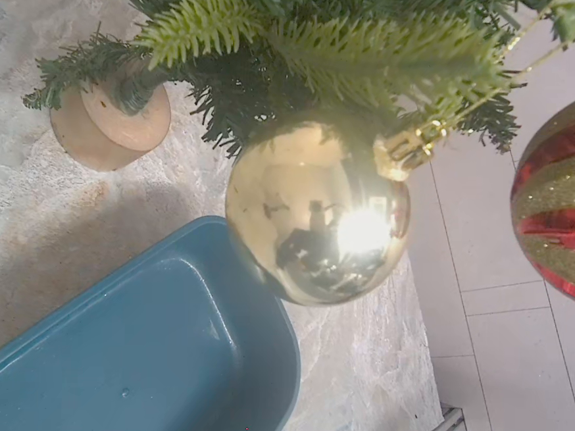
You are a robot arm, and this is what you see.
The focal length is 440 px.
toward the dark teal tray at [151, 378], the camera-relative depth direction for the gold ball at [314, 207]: farther
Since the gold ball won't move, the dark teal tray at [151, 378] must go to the right in the image to meet it.
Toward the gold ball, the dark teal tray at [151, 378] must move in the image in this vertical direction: up.
